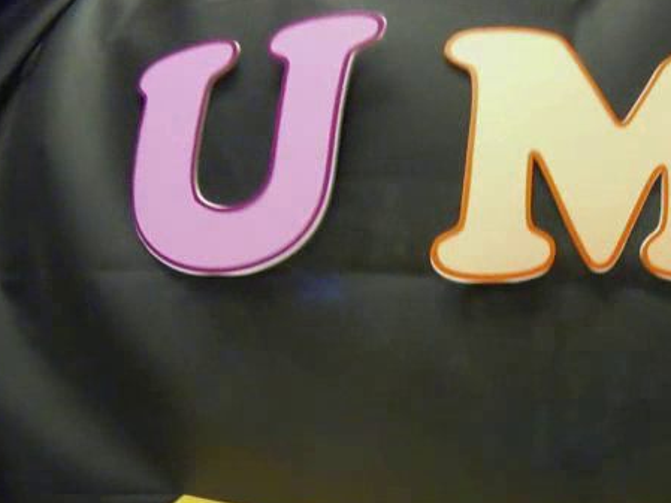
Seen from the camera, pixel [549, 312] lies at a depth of 16 in.
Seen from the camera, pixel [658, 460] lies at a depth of 14 in.
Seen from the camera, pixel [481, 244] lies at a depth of 16 in.
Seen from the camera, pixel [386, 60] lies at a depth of 18 in.
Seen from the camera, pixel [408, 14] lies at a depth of 18 in.
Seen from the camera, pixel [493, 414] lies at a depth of 16 in.
